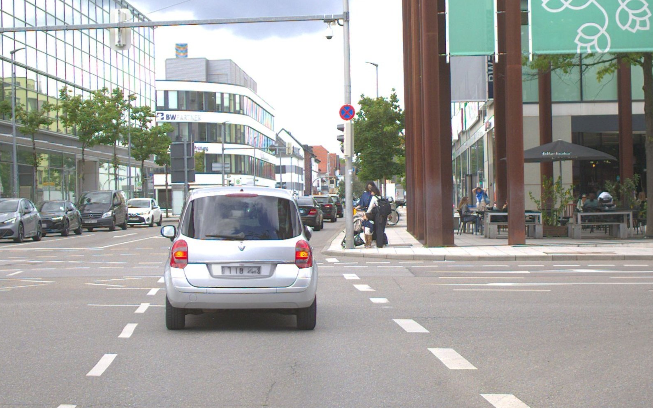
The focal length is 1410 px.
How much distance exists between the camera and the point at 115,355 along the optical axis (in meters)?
12.8

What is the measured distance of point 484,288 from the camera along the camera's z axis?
2147 cm

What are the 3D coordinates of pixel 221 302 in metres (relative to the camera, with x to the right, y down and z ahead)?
(-1.08, 1.01, 14.56)

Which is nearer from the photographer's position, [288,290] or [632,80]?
[288,290]

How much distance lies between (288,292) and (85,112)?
62379mm

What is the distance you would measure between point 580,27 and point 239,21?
840cm

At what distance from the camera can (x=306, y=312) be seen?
15.1 meters

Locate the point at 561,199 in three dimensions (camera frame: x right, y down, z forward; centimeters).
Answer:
(821, -17, 4936)

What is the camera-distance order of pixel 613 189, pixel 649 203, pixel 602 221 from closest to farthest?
pixel 602 221 → pixel 649 203 → pixel 613 189

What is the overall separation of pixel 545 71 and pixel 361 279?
750 inches

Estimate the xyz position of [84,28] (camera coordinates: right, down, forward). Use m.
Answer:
(-6.01, -4.31, 34.98)

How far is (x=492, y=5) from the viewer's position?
3446 centimetres

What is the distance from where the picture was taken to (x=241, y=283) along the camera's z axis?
47.7ft

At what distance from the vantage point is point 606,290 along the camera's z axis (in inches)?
842

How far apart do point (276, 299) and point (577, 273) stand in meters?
12.3

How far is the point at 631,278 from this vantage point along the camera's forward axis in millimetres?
24402

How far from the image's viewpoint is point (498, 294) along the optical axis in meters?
20.7

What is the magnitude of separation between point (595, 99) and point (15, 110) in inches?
1120

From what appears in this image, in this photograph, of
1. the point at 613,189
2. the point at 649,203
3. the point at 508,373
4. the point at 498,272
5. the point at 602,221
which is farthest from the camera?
the point at 613,189

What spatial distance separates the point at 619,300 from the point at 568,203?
31.9 metres

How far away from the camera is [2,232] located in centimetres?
4698

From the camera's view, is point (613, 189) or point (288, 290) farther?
point (613, 189)

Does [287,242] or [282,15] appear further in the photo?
[282,15]
